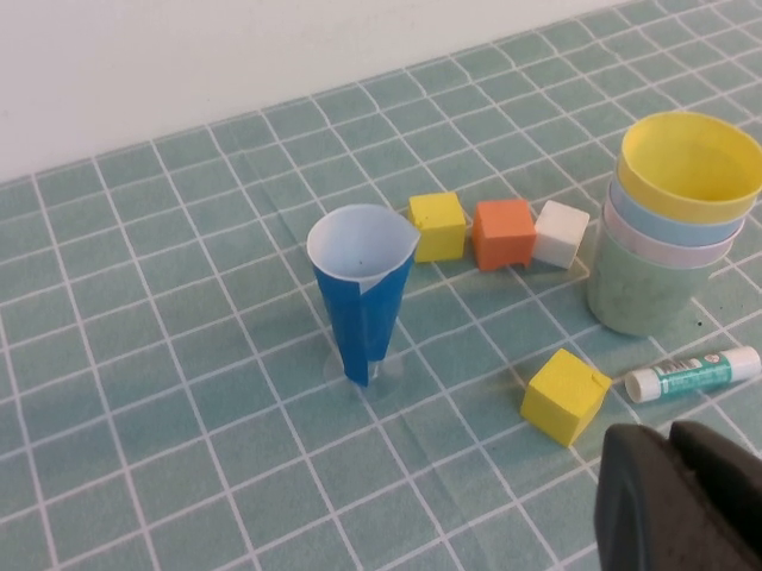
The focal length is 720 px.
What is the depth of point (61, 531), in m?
0.395
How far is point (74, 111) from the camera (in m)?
0.562
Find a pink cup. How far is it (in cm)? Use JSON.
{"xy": [657, 249], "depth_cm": 40.3}
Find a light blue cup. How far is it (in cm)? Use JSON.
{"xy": [664, 224], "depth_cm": 39.0}
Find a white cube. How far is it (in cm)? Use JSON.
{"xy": [560, 233], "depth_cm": 50.4}
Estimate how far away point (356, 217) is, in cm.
38.5
